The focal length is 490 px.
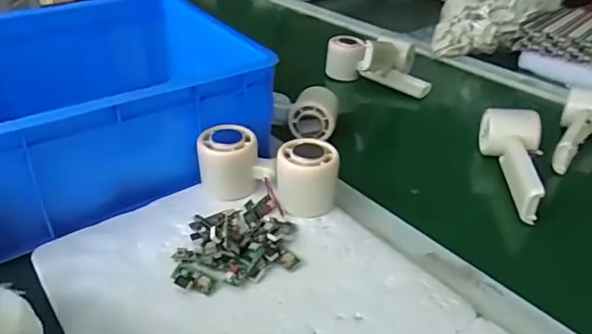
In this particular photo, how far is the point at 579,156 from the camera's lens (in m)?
0.631

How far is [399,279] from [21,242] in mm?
323

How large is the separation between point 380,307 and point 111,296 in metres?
0.204

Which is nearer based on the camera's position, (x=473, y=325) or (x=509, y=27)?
(x=473, y=325)

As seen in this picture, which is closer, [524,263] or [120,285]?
[120,285]

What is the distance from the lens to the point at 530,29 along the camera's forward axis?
77.9 cm

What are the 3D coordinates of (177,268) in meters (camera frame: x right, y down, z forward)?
(-0.094, 0.081, 0.388)

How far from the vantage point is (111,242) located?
0.425 metres

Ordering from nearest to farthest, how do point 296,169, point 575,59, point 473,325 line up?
point 473,325 < point 296,169 < point 575,59

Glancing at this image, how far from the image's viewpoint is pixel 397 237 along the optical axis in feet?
1.456

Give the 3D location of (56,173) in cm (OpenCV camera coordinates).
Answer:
(-20.2, 0.6, 41.2)

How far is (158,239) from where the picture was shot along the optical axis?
42.6 centimetres

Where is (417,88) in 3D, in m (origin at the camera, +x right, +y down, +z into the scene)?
(0.176, -0.114, 0.709)

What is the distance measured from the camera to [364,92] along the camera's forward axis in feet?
2.502

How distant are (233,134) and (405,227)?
0.185 metres

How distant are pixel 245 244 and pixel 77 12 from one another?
0.380 metres

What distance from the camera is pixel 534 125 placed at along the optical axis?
53.9 cm

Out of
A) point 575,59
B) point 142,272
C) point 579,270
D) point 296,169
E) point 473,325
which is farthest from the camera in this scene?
point 575,59

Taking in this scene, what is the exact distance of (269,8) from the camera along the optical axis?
4.330 ft

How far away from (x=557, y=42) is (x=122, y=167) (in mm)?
669

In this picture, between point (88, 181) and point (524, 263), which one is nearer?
point (88, 181)

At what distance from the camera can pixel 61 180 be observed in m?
0.419

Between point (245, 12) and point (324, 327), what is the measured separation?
1.183 meters
